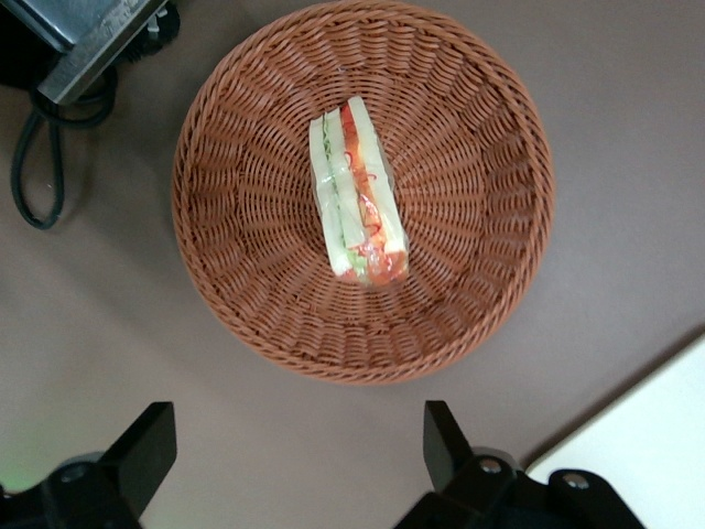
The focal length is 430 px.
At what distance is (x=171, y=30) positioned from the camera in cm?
34.4

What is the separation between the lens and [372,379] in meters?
0.361

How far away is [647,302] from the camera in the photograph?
1.291 ft

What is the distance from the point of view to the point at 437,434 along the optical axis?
5.02 inches

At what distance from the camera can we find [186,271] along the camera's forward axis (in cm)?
40.6

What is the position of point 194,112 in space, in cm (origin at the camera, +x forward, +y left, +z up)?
(31.5, 12.0, 11.7)

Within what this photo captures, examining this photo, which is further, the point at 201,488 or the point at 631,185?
the point at 201,488

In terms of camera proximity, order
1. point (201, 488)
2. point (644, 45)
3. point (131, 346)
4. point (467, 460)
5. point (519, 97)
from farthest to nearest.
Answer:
point (201, 488) → point (131, 346) → point (644, 45) → point (519, 97) → point (467, 460)

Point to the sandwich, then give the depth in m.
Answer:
(355, 193), 0.279 m

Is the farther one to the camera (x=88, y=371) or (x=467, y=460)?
(x=88, y=371)

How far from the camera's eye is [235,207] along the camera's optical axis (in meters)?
0.377

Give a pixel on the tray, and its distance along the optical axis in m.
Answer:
(651,431), 0.419 m

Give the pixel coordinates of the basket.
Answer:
(463, 99)

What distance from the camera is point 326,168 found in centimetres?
30.2

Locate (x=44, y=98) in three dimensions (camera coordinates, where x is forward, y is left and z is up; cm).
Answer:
(35.6, 26.1, 14.4)

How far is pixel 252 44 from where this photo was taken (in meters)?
0.305

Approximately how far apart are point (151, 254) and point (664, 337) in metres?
0.492

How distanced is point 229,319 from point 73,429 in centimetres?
25.2

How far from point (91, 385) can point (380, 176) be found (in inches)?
14.74

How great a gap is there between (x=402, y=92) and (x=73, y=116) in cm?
29.0
